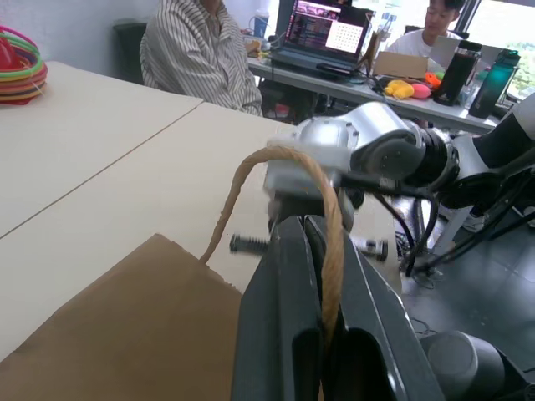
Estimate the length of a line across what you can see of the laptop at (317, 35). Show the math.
Real span ≈ 32.6 cm
Edges: (286, 30), (362, 44)
Span in pixels = √((362 − 286)² + (44 − 30)²) = 77 px
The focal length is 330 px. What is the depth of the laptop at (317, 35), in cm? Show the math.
Distance from the camera = focal length × real span ÷ span in pixels = 330 × 32.6 ÷ 77 = 139.7 cm
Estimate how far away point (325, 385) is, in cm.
6.3
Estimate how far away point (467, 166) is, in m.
0.335
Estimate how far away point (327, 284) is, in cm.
6.2
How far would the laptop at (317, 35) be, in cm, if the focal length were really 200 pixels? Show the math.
Distance from the camera = focal length × real span ÷ span in pixels = 200 × 32.6 ÷ 77 = 84.7 cm
